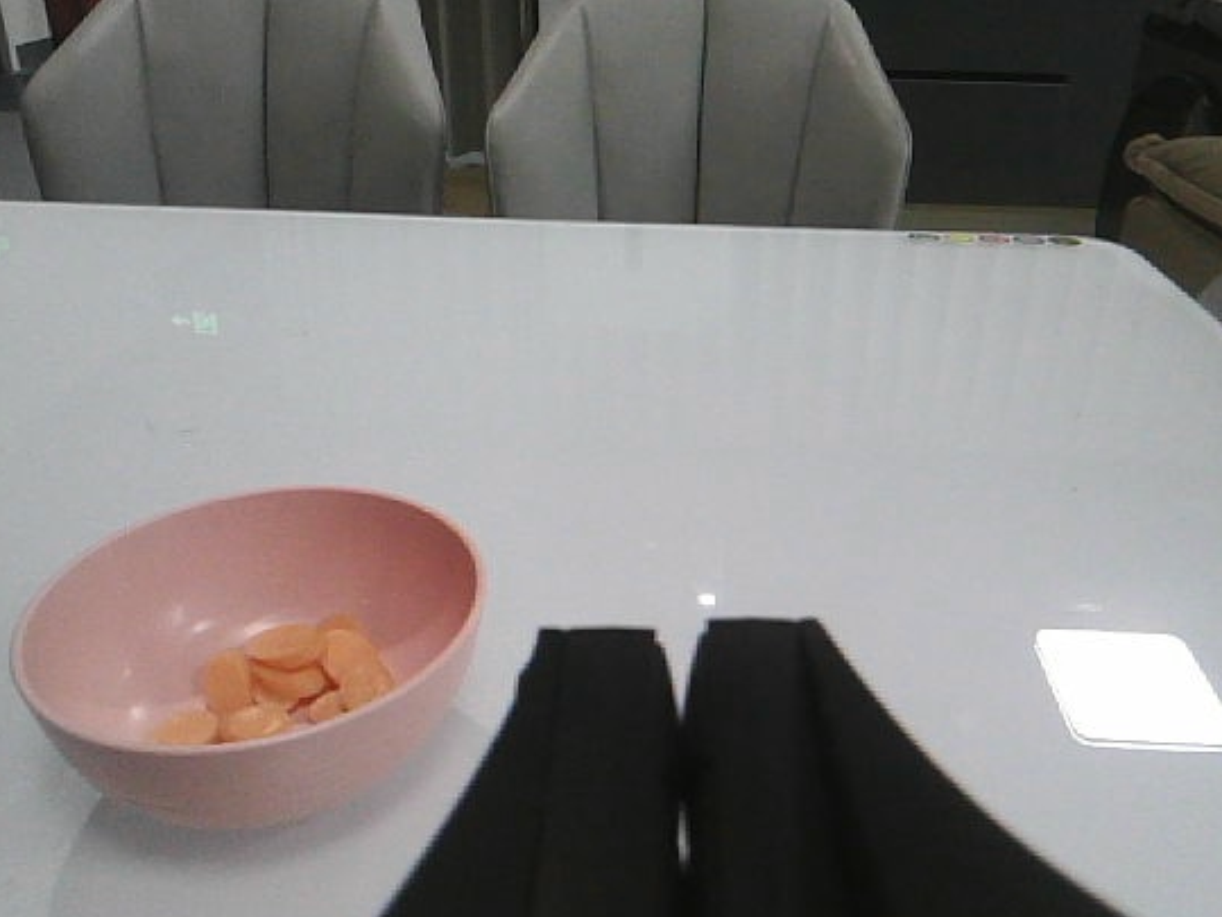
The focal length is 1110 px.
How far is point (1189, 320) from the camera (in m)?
0.745
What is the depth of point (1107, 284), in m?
0.806
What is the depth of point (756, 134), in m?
1.309
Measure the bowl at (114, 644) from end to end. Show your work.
Actual size ≈ 12.3 cm
Opposite edges: (35, 714), (478, 604)
Size in the image = sqrt((478 - 35)^2 + (714 - 604)^2) = 456 px
